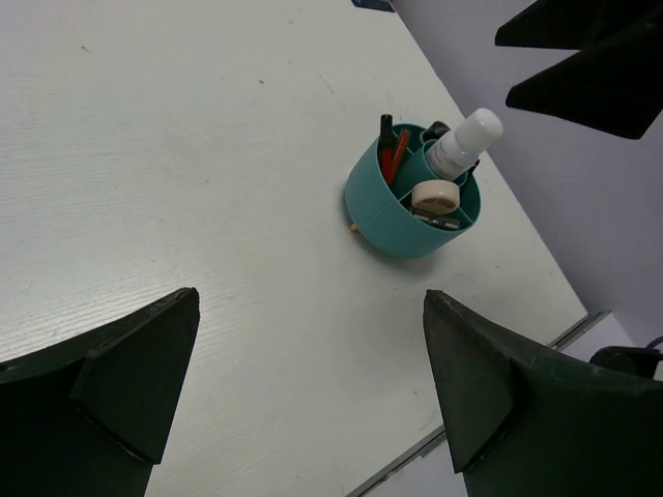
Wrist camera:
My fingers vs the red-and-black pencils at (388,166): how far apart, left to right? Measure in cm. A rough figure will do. Right 7cm.
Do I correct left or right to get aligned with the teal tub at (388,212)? Right.
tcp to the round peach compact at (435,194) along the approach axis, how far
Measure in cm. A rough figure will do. ~22cm.
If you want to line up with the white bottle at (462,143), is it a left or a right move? Right.
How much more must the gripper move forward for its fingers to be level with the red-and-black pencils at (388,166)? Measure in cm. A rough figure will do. ~27cm.
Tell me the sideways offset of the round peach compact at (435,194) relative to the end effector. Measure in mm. Right 115mm.
